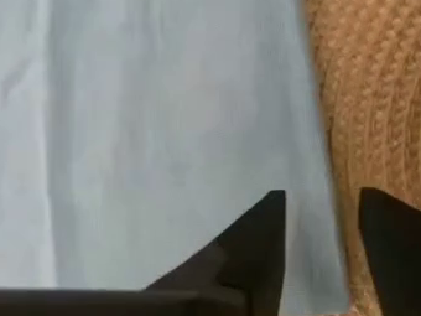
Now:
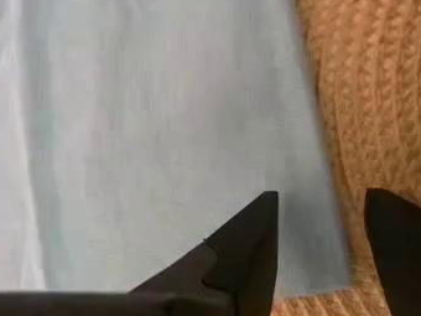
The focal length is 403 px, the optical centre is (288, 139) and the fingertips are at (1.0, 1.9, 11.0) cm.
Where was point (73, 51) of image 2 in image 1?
[98, 73]
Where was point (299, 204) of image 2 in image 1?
[306, 232]
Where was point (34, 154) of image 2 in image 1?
[53, 164]
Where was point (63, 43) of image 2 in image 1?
[88, 66]
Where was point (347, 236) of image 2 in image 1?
[347, 260]
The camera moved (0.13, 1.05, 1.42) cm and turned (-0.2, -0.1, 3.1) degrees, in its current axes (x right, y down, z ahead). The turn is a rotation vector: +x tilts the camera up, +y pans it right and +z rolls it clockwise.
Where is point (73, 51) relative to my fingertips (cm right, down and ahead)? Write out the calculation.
Match in image 1: (98, 73)
Lens distortion: small
With the camera's turn undone = (98, 73) rotated by (0.2, 0.1, -3.1) degrees = (95, 82)
Parallax in y = 82 - 51 = 31 px
Pixels from centre = 82 - 139 = -57 px
Depth = (focal length * move down - pixels from centre * move ahead) / parallax = (403 * 1.05 - (-57) * 1.42) / 31 = (423.15 - (-80.94)) / 31 = 504.09 / 31 = 16.3 cm
Right of the camera = (x - centre x) * depth / focal length = (73 - 288) * 16.3 / 403 = -8.7 cm
Down from the camera = (y - centre y) * depth / focal length = (51 - 139) * 16.3 / 403 = -3.6 cm
From the fingertips = (right, down, depth) - fingertips = (-8.7, -3.6, 16.3) - (1.0, 1.9, 11.0) = (-9.7, -5.5, 5.3) cm
Would the fingertips close on that exact spot? no
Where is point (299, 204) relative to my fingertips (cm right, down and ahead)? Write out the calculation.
Match in image 1: (306, 232)
Lens distortion: small
With the camera's turn undone = (306, 232) rotated by (0.2, 0.1, -3.1) degrees = (312, 229)
Parallax in y = 229 - 204 = 25 px
Pixels from centre = 229 - 139 = 90 px
Depth = (focal length * move down - pixels from centre * move ahead) / parallax = (403 * 1.05 - 90 * 1.42) / 25 = (423.15 - 127.8) / 25 = 295.35 / 25 = 11.8 cm
Right of the camera = (x - centre x) * depth / focal length = (299 - 288) * 11.8 / 403 = 0.3 cm
Down from the camera = (y - centre y) * depth / focal length = (204 - 139) * 11.8 / 403 = 1.9 cm
From the fingertips = (right, down, depth) - fingertips = (0.3, 1.9, 11.8) - (1.0, 1.9, 11.0) = (-0.7, 0.0, 0.8) cm
Would the fingertips close on that exact spot? maybe
